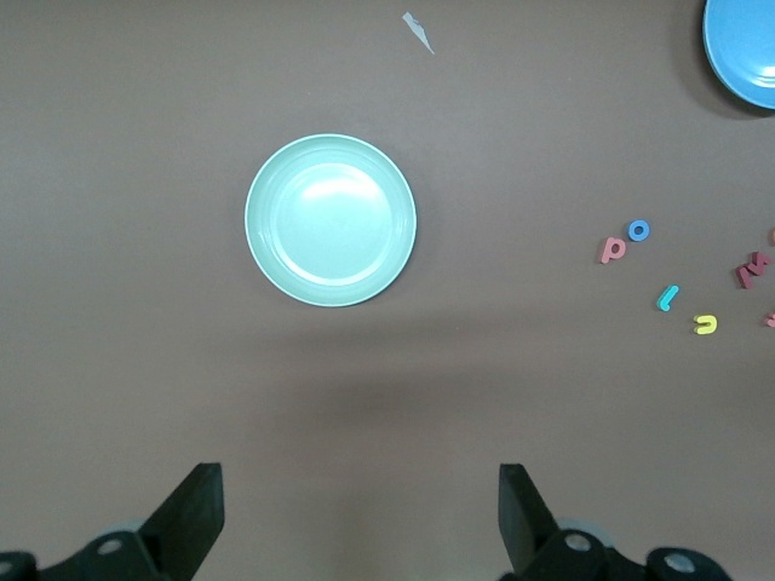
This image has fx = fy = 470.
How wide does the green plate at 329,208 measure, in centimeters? Around 19.8 cm, I'd say.
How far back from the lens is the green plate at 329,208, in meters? The camera is 0.556 m from the green plate at 329,208.
